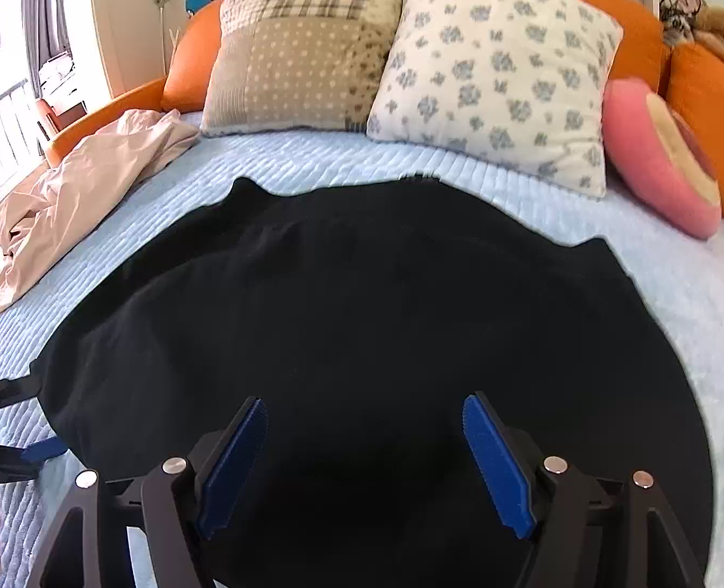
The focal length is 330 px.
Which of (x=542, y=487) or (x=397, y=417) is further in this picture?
(x=397, y=417)

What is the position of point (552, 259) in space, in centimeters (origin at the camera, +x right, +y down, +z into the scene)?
(16.1, -3.1, 24.8)

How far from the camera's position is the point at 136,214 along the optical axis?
40.6cm

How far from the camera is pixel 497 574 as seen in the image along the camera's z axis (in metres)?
0.101

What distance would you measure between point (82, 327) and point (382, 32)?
2.068ft

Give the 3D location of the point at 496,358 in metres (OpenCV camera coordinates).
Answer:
(0.083, 0.039, 0.192)

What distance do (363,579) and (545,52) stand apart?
0.601m

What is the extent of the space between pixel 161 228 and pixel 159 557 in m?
0.424

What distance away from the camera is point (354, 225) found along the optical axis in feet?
1.000

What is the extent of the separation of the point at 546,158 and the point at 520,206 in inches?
4.96

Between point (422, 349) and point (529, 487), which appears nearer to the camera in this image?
point (529, 487)

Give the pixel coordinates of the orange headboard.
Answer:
[722,114]

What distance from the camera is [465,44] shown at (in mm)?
374

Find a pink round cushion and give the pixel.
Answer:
(663, 157)

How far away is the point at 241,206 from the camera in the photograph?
35.7 centimetres

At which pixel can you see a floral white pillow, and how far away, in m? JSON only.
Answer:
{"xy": [496, 71], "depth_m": 0.372}

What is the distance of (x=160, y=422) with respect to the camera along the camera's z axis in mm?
181

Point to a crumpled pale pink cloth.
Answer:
(71, 205)

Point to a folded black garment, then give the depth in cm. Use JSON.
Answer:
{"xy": [367, 329], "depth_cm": 21.6}

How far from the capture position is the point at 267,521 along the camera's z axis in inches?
5.51

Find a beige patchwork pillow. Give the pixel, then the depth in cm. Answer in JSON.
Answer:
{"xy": [302, 55], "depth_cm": 45.7}

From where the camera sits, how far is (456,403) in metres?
0.171
